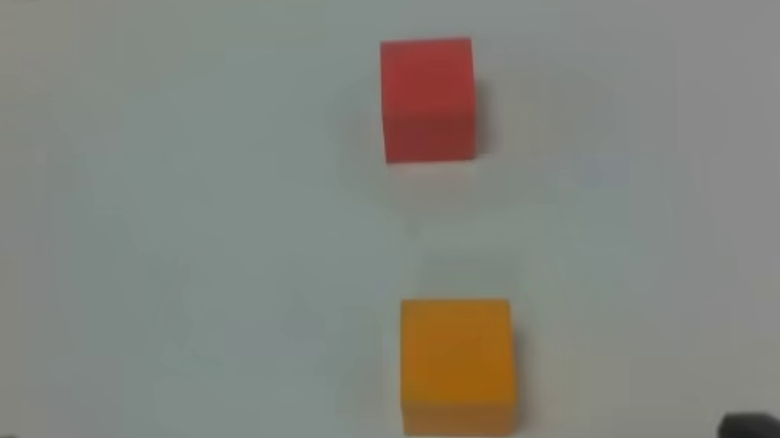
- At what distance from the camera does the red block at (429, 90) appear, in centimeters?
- 40.1 centimeters
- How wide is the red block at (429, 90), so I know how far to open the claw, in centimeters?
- 3.9 centimeters
